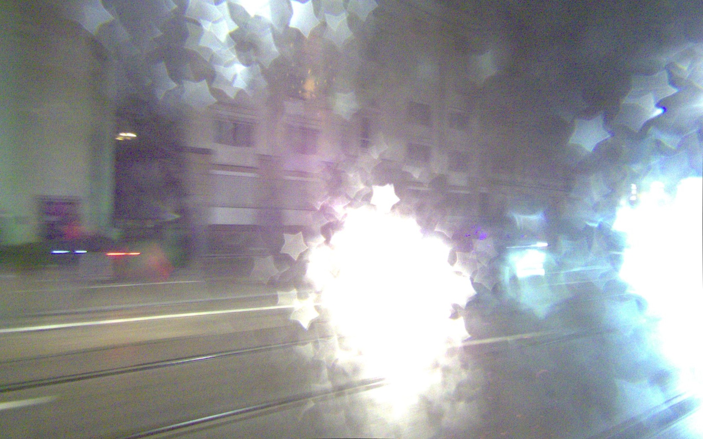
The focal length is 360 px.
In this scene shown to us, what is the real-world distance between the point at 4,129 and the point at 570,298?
77.0 ft

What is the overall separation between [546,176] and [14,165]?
3619 centimetres

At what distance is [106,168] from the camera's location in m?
25.7

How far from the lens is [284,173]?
19888 millimetres

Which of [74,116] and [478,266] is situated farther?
[74,116]

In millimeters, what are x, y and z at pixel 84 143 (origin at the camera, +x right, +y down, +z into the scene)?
(-15196, -4265, 20313)

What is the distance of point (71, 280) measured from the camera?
890 cm

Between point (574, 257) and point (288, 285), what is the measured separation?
41.0 feet

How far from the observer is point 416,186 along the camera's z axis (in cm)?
2438

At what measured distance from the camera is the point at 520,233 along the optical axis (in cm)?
772

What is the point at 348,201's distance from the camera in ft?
34.1

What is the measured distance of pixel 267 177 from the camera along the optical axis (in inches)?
763

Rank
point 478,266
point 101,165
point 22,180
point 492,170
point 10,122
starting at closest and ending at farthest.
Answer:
point 478,266, point 10,122, point 22,180, point 101,165, point 492,170

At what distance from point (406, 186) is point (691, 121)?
16245 millimetres

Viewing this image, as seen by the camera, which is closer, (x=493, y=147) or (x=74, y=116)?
(x=74, y=116)

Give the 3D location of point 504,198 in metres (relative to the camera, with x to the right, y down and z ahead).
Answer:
(12.02, -1.85, 28.75)

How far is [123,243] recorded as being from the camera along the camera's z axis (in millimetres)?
9276

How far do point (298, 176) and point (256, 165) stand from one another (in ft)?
7.94

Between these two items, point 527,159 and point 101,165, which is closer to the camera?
point 101,165

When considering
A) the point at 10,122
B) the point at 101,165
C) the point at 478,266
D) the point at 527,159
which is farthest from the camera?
the point at 527,159

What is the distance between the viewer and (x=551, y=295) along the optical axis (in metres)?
7.77

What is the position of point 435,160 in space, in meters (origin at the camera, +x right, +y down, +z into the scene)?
(5.68, -4.11, 25.10)

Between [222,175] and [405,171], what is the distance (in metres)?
11.6
